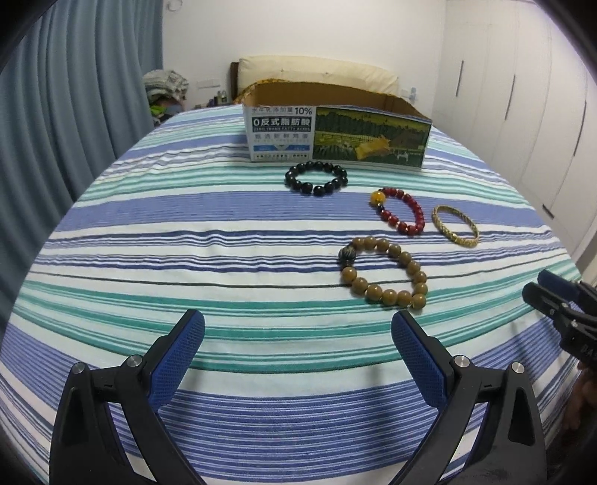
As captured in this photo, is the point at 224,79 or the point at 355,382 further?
the point at 224,79

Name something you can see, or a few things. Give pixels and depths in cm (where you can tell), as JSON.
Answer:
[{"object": "striped sheet", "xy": [223, 231], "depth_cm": 19.6}, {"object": "red bead bracelet", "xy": [399, 211]}, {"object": "black bead bracelet", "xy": [316, 178]}, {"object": "tan bead bracelet", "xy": [384, 278]}, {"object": "gold bangle", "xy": [455, 226]}, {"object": "open cardboard box", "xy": [337, 129], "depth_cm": 27.3}]

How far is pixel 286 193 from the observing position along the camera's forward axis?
24.4 cm

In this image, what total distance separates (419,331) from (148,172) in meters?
0.370

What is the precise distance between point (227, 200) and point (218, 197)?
1.3 cm

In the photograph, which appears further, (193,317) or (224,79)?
(224,79)

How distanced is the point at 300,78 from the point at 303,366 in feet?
7.741

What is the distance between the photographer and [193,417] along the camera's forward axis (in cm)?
9.1

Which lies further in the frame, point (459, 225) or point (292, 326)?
point (459, 225)

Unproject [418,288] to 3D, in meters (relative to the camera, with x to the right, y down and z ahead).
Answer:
(0.091, 0.031, 0.152)

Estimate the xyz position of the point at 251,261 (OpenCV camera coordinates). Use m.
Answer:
(-0.034, 0.011, 0.174)

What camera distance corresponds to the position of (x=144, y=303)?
0.139 meters

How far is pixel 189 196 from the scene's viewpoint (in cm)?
23.7

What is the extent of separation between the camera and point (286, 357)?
123 mm

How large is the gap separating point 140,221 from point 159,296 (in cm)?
10.7

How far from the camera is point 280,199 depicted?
235 millimetres

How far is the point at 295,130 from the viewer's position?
0.892 feet

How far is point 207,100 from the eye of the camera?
1.988 metres
